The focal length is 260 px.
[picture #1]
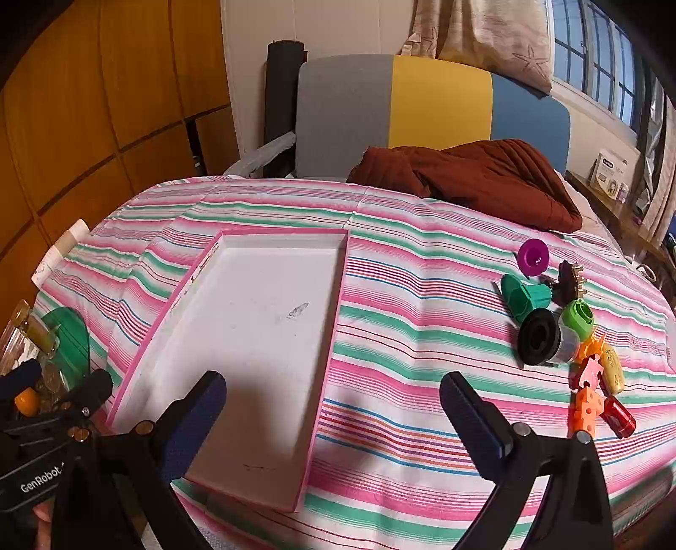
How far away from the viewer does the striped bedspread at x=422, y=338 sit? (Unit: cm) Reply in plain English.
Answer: I'd estimate 24.7 centimeters.
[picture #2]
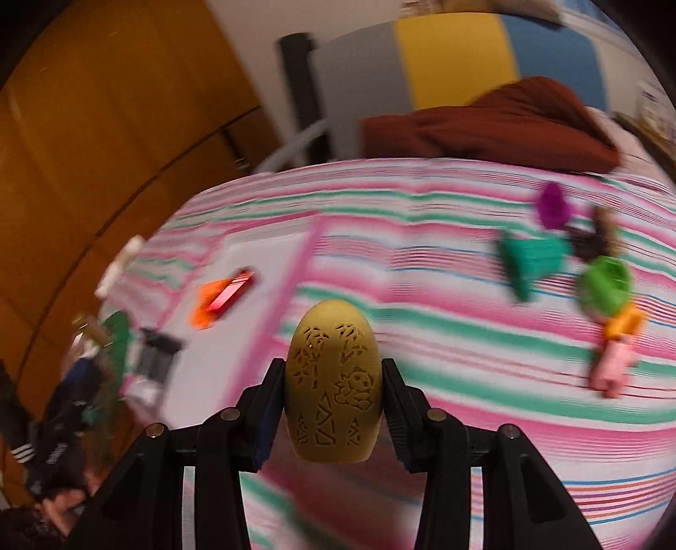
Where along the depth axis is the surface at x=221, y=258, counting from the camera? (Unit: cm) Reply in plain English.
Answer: Roughly 38.6 centimeters.
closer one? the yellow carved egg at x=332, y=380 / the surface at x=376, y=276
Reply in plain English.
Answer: Pretty sure it's the yellow carved egg at x=332, y=380.
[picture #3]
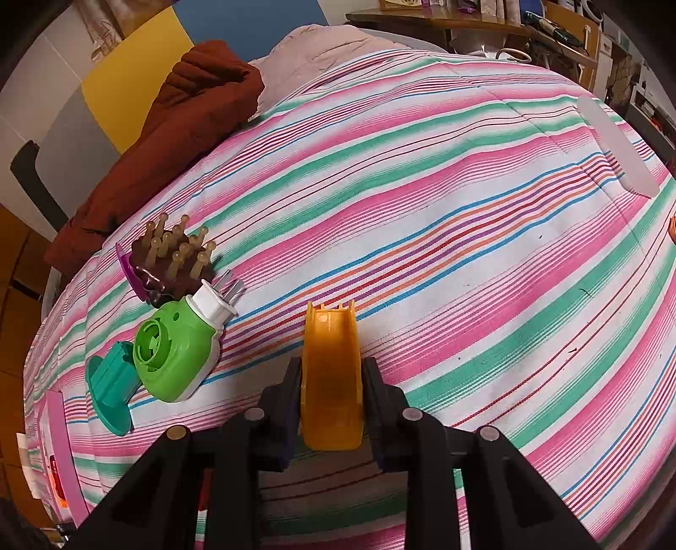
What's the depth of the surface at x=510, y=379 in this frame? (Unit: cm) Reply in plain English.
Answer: Somewhere near 10.0 centimeters.
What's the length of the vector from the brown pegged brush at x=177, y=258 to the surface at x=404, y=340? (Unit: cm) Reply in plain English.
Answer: It's about 13.9 centimeters.
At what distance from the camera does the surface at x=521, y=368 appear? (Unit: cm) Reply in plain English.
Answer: Its depth is about 9.9 centimeters.
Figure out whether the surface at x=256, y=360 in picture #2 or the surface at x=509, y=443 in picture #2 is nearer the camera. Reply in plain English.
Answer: The surface at x=509, y=443 in picture #2 is in front.
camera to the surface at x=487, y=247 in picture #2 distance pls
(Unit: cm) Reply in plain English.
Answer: About 21.9 centimeters.
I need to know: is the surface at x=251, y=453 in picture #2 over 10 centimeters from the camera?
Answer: nope
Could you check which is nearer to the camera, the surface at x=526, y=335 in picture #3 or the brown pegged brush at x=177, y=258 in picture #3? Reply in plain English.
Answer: Going with the surface at x=526, y=335 in picture #3.
